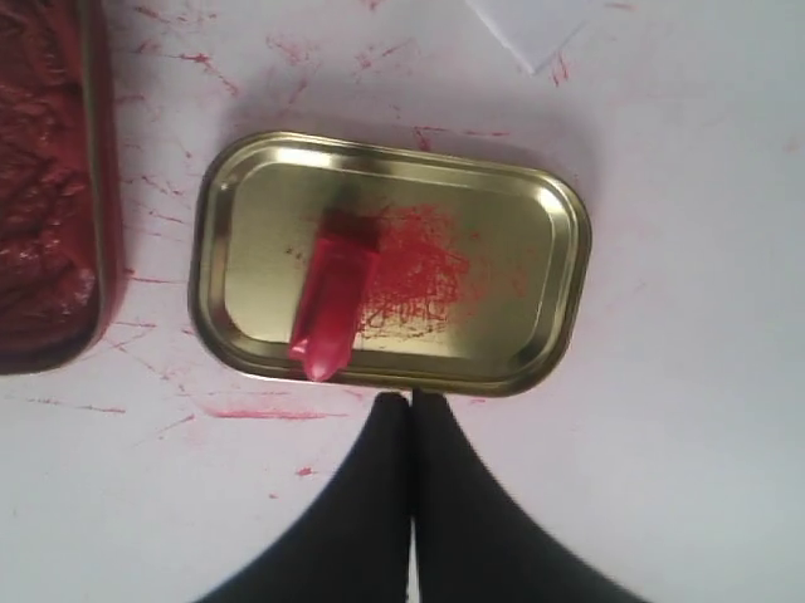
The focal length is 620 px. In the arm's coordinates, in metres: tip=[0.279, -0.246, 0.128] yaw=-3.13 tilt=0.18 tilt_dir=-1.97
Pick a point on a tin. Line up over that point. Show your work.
Tin: at (471, 304)
Going straight down, the gripper lands at: (383, 302)
Gap right in the image ≈ 0.033 m
Gap up in the image ≈ -0.001 m
Image right, in the arm's axes = (cos(yaw), sin(yaw)) = (cos(-3.13), sin(-3.13)) = (-1.000, -0.012)
Image up, in the arm's axes = (-sin(yaw), cos(yaw)) = (0.012, -1.000)
Move = gap right × image right + gap up × image up = 0.033 × (-1.000, -0.012) + (-0.001) × (0.012, -1.000) = (-0.033, 0.001) m
Goal = tip + move = (0.279, -0.246) + (-0.033, 0.001) = (0.246, -0.245) m
Distance to move = √((-0.033)² + 0.001²) = 0.033 m
Lined up before moving (within 0.02 m)? 0.033 ≥ 0.02, so no
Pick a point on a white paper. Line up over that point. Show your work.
White paper: at (532, 28)
Going straight down, the gripper lands at: (383, 302)
Gap right in the image ≈ 0.051 m
Gap up in the image ≈ 0.096 m
Image right, in the arm's axes = (cos(yaw), sin(yaw)) = (cos(-3.13), sin(-3.13)) = (-1.000, -0.012)
Image up, in the arm's axes = (-sin(yaw), cos(yaw)) = (0.012, -1.000)
Move = gap right × image right + gap up × image up = 0.051 × (-1.000, -0.012) + 0.096 × (0.012, -1.000) = (-0.050, -0.097) m
Goal = tip + move = (0.279, -0.246) + (-0.050, -0.097) = (0.229, -0.343) m
Distance to move = √((-0.050)² + (-0.097)²) = 0.109 m
Lined up before moving (within 0.02 m)? 0.109 ≥ 0.02, so no
